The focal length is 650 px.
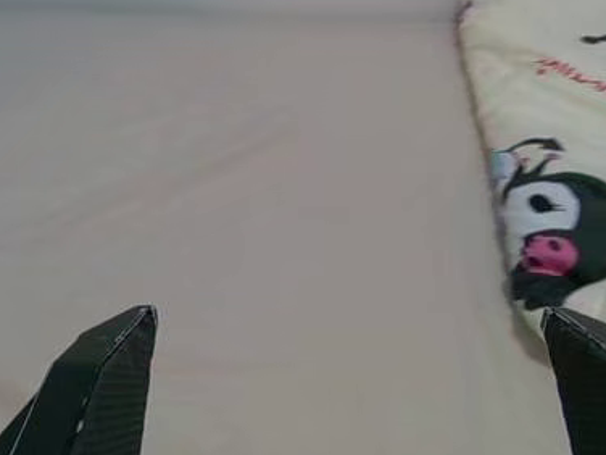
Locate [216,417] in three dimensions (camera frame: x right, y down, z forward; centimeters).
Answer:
(-5.9, 13.1, 44.7)

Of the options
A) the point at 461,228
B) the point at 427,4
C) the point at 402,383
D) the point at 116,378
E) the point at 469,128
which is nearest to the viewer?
the point at 116,378

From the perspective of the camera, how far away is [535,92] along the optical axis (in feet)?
2.283

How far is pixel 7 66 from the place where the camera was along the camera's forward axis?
2.728 ft

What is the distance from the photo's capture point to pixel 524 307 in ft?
1.640

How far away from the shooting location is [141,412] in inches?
4.01

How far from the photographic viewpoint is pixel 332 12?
0.926m

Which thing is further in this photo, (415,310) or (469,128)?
(469,128)

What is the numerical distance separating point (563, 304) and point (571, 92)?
0.303 m

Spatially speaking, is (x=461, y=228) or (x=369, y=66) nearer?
(x=461, y=228)

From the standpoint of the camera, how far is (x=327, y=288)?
21.26 inches

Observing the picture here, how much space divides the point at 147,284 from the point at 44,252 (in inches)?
4.15

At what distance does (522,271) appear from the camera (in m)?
0.521

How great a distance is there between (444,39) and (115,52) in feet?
1.430

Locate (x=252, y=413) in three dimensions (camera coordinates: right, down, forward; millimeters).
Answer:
(-35, 129, 450)

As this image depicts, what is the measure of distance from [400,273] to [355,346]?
0.088m

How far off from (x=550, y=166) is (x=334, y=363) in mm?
268

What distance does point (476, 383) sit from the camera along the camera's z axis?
47.3 cm

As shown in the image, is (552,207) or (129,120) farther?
(129,120)

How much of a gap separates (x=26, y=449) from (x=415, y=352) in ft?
1.448

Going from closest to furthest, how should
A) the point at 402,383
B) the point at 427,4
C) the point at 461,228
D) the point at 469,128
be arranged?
the point at 402,383, the point at 461,228, the point at 469,128, the point at 427,4

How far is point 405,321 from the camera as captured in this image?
51.4cm

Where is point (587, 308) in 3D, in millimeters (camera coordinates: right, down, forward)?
(195, 56, 447)
